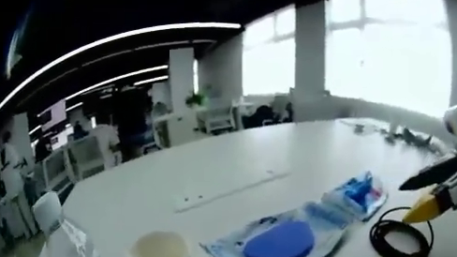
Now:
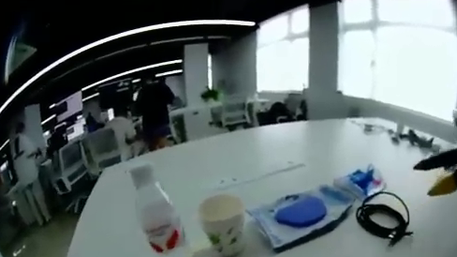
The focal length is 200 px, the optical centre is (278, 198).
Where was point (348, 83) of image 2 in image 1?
[336, 84]
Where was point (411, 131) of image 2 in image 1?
[406, 130]
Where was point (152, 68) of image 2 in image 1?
[138, 74]
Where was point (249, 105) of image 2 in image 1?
[234, 109]
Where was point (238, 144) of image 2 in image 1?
[214, 152]
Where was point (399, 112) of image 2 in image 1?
[390, 111]
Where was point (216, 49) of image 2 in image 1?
[202, 53]
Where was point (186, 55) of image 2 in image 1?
[172, 60]
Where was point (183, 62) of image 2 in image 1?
[168, 67]
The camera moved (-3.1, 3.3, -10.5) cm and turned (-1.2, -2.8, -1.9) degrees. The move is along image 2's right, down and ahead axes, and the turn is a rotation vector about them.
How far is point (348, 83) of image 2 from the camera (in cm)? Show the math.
Match in image 1: (336, 84)
Lens distortion: too large to triangulate
Estimated depth ≈ 237.0 cm
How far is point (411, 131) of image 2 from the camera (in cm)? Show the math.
Match in image 1: (406, 130)
Lens distortion: too large to triangulate
Estimated depth ≈ 96.8 cm
